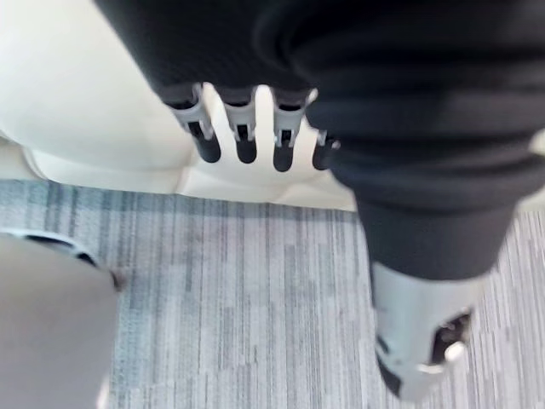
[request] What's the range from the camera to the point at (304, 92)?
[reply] about 12.4 centimeters
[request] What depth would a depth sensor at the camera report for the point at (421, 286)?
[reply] about 7.7 centimeters
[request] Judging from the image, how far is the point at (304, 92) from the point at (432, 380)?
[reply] about 13.2 centimeters
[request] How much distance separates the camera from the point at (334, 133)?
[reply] about 6.3 centimeters
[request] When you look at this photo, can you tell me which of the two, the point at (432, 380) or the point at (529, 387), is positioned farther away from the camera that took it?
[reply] the point at (529, 387)
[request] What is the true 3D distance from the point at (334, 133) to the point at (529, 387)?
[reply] about 160.4 centimeters
